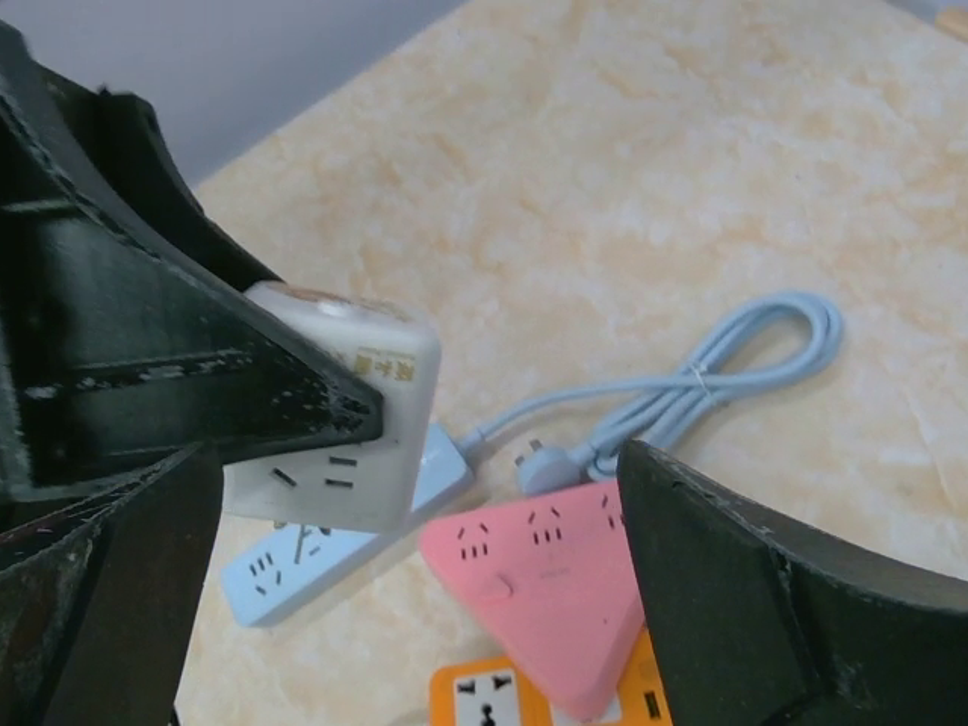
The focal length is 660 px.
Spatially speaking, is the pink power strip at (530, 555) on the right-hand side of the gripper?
Yes
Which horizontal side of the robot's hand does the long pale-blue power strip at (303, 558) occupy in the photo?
Left
